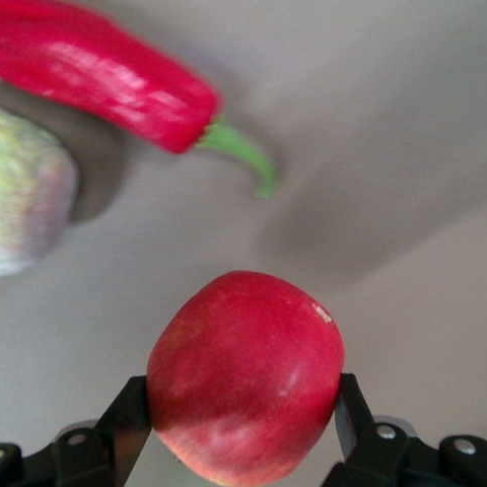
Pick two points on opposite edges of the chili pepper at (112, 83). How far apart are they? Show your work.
Real span: about 3.6 cm
Opposite edges: (98, 116), (133, 37)
Span in pixels = sqrt((133 - 98)^2 + (116 - 37)^2) = 86 px
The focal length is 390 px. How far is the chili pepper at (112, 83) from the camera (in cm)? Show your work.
Distance = focal length * real span / span in pixels = 390 * 3.6 / 86 = 16.3 cm
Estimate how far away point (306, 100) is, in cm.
19.8
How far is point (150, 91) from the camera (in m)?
0.158
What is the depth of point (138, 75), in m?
0.156
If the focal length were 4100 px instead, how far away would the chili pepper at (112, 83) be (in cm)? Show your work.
Distance = focal length * real span / span in pixels = 4100 * 3.6 / 86 = 171.6 cm
